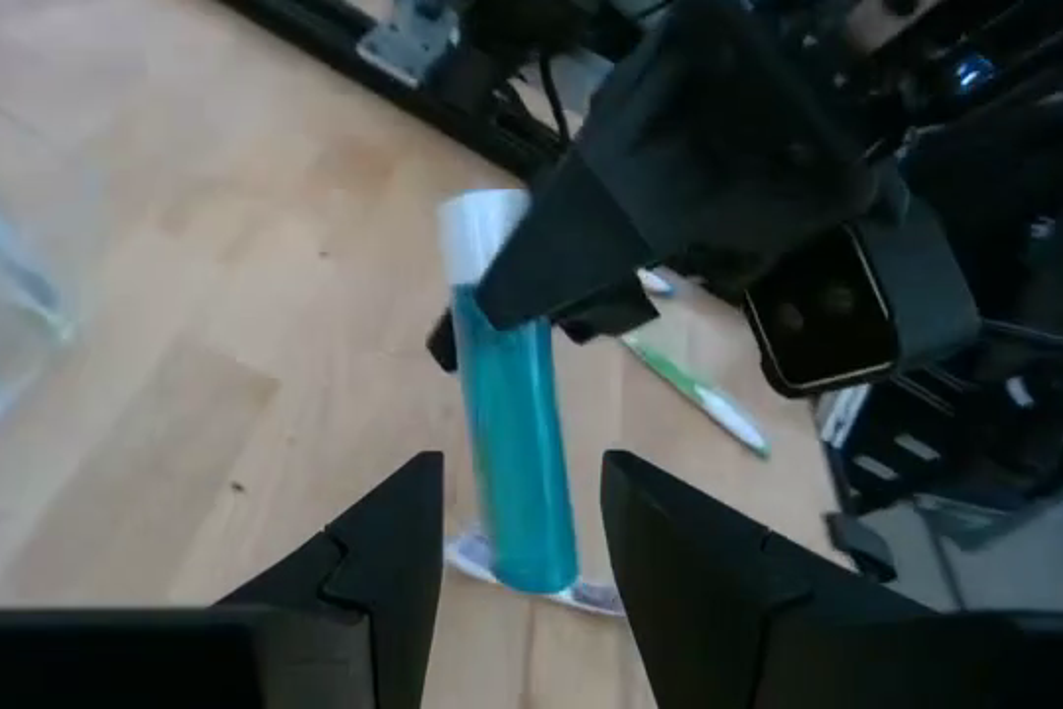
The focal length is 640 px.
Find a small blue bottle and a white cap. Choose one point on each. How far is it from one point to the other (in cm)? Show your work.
Small blue bottle: at (502, 357), depth ≈ 13.6 cm
White cap: at (481, 215), depth ≈ 13.8 cm
Gap across the image ≈ 3.1 cm
Depth gap = 13.8 - 13.6 = 0.2 cm
Total distance = √(gap across the image² + depth gap²) = √(3.1² + 0.2²) = 3.1 cm
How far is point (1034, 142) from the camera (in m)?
0.416
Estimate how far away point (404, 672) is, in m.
0.073
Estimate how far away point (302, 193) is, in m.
0.369
